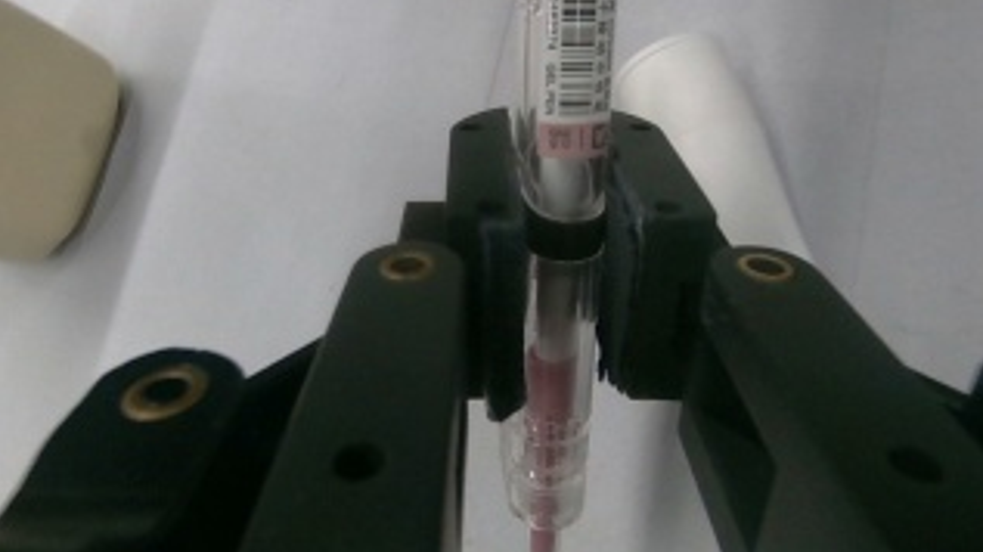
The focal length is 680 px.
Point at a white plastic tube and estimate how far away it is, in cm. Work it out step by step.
Location: (677, 88)
Endpoints: (646, 50), (806, 240)
Span in pixels = √((806 - 646)² + (240 - 50)²) = 248 px
True span ≈ 4.9 cm
Depth = focal length × true span / span in pixels = 680 × 4.9 / 248 = 13.4 cm
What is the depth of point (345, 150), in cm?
19.8
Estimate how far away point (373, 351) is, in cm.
6.5
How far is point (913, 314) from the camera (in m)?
0.126
